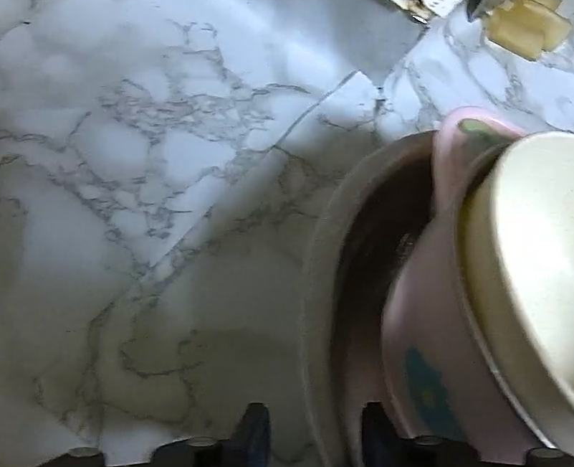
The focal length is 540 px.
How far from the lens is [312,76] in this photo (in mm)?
269

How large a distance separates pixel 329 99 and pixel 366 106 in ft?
0.068

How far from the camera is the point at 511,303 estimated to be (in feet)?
0.354

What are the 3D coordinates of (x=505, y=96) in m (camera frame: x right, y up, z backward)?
(0.143, 0.094, -0.329)

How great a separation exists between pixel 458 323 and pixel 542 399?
0.026 meters

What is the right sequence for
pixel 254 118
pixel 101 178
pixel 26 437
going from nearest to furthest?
pixel 26 437 → pixel 101 178 → pixel 254 118

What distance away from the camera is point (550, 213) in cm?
16.3

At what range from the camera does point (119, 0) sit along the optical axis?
253 mm

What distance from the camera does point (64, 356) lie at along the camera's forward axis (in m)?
0.162

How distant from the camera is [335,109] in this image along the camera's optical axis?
0.261 metres

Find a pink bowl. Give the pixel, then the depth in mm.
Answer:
(429,356), 126 mm

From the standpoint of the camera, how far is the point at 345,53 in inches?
10.69

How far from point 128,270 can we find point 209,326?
0.035 metres

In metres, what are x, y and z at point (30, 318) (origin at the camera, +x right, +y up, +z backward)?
(-0.087, -0.027, -0.165)

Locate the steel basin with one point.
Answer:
[322, 313]

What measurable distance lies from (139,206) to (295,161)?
7.3 centimetres

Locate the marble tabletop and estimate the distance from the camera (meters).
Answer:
[35, 169], 0.192 meters

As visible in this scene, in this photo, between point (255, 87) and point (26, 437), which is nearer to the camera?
point (26, 437)

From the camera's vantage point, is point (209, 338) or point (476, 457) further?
point (209, 338)

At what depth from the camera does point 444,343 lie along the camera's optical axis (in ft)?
0.395
